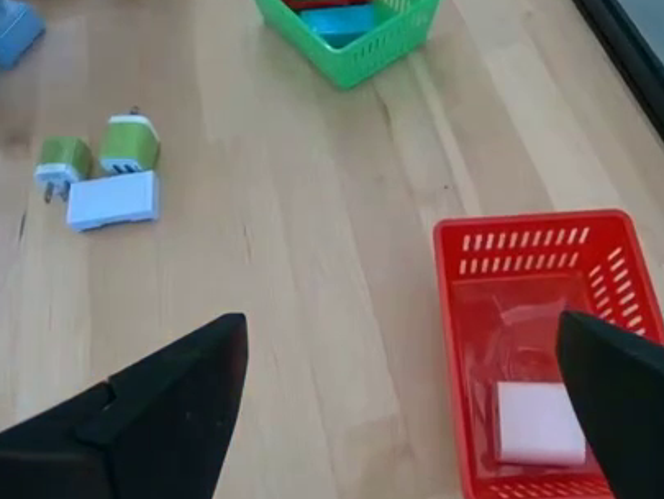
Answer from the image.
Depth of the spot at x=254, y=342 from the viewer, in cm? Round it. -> 35 cm
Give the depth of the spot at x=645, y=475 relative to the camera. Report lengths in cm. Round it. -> 8 cm
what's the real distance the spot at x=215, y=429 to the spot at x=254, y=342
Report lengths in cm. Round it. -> 26 cm
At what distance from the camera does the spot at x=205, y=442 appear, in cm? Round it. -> 9 cm
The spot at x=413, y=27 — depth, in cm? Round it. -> 42 cm
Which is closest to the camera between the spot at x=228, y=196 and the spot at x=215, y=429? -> The spot at x=215, y=429
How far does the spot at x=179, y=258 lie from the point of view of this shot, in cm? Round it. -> 38 cm
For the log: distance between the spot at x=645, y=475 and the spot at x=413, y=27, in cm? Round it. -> 40 cm
